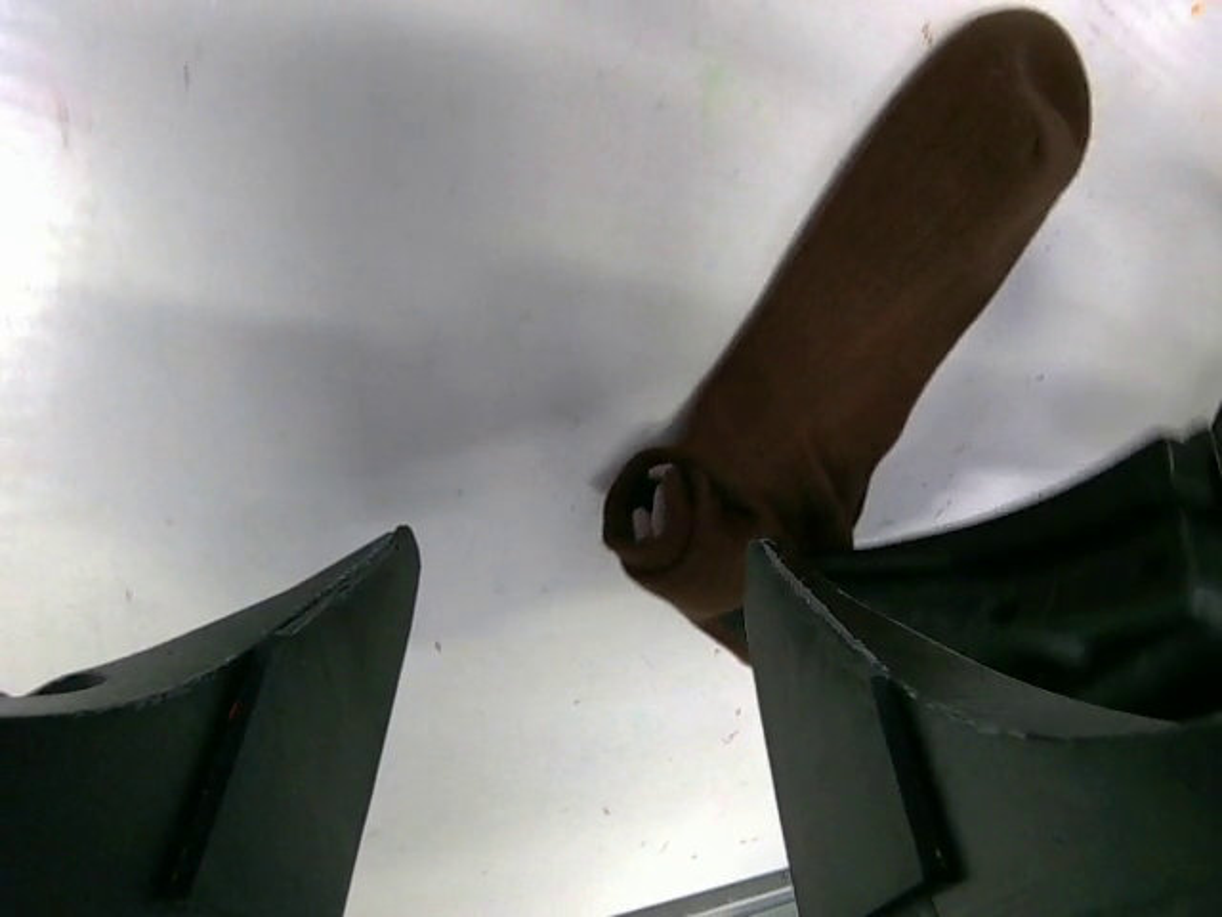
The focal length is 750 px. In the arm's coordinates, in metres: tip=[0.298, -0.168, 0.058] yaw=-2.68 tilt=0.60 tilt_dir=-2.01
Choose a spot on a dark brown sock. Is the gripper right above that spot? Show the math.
Dark brown sock: at (936, 205)
Spot straight below the gripper: (490, 443)
Gap right in the image ≈ 0.133 m
Gap up in the image ≈ 0.049 m
Image right, in the arm's axes = (cos(yaw), sin(yaw)) = (cos(-2.68), sin(-2.68)) = (-0.895, -0.445)
Image up, in the arm's axes = (-sin(yaw), cos(yaw)) = (0.445, -0.895)
Move = gap right * image right + gap up * image up = 0.133 * (-0.895, -0.445) + 0.049 * (0.445, -0.895) = (-0.097, -0.103) m
Goal = tip + move = (0.298, -0.168) + (-0.097, -0.103) = (0.201, -0.271) m
Length of the move = sqrt((-0.097)^2 + (-0.103)^2) = 0.141 m
Lined up (within 0.02 m)? 0.141 >= 0.02, so no
